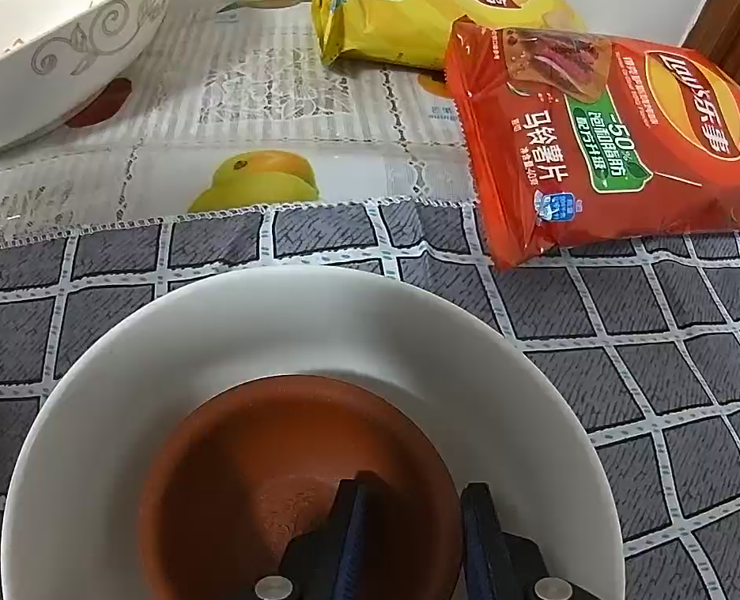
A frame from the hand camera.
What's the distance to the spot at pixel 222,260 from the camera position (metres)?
0.167
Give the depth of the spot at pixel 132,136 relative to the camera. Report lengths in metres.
0.210
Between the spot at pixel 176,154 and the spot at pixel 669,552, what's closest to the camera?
spot at pixel 669,552
